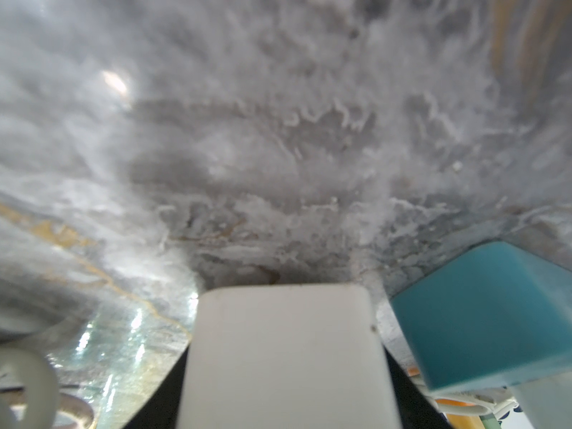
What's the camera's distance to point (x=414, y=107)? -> 4.2 centimetres
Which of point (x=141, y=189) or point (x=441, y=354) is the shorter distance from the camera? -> point (x=141, y=189)
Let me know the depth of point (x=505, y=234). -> 7.9 centimetres
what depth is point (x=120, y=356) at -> 10.9 centimetres
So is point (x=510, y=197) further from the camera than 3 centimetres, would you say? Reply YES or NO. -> YES
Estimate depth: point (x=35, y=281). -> 6.3 centimetres
